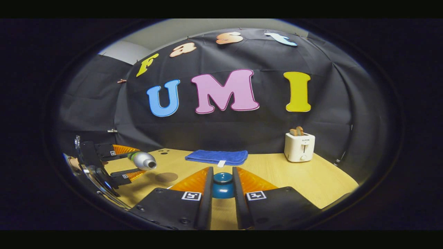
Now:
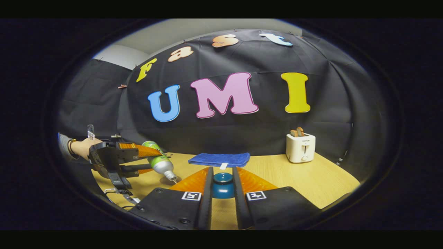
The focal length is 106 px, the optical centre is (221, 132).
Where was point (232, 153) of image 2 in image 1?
[229, 151]
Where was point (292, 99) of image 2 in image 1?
[293, 98]
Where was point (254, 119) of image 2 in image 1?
[254, 116]
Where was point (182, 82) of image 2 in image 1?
[182, 77]
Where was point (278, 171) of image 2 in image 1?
[277, 170]
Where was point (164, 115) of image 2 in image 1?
[163, 110]
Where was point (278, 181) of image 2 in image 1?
[277, 180]
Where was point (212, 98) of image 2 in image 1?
[213, 94]
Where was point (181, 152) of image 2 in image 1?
[177, 148]
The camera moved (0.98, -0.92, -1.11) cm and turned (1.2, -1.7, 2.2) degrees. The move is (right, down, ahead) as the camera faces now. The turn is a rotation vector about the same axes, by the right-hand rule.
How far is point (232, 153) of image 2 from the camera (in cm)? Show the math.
Same point in image 1: (229, 151)
Lens distortion: small
Without the rotation = (229, 151) rotated by (-1.2, 1.7, -2.2) degrees = (233, 153)
Parallax in x = 233 - 232 = 1 px, too small to triangulate
Depth by eye ≈ 62.5 cm
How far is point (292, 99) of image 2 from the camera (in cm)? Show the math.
Same point in image 1: (293, 98)
Lens distortion: too large to triangulate
Depth by eye ≈ 38.8 cm
